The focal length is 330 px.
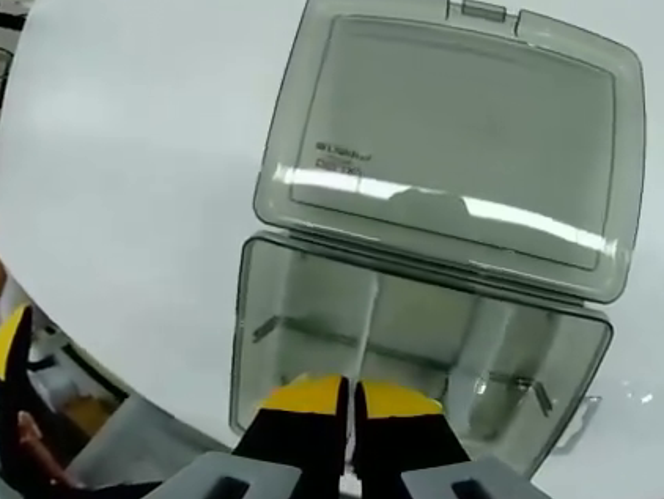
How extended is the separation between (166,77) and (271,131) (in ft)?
0.424

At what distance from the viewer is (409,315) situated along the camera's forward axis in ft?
0.546

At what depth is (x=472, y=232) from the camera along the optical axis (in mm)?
124

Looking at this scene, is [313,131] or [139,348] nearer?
[313,131]

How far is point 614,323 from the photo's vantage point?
133 mm

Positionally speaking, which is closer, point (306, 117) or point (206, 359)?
point (306, 117)

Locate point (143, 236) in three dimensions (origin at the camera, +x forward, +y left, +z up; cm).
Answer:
(21.8, 13.9, 0.7)

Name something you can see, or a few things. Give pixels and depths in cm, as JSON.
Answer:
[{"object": "divider", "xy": [368, 321], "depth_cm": 17.4}, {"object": "box", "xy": [430, 342], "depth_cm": 16.6}, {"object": "lid", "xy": [463, 144], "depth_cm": 12.2}]

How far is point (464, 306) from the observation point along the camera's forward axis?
157mm

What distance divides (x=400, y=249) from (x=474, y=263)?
0.030 metres

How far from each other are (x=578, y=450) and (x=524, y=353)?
0.339 feet

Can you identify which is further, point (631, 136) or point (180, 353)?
point (180, 353)

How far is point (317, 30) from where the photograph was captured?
0.128m

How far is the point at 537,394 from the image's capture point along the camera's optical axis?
0.143 meters

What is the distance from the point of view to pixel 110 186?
0.224 meters

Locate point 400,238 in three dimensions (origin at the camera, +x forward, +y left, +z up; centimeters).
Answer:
(12.9, -2.7, 0.4)

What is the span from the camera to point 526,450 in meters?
0.126

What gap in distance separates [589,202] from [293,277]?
15.3cm
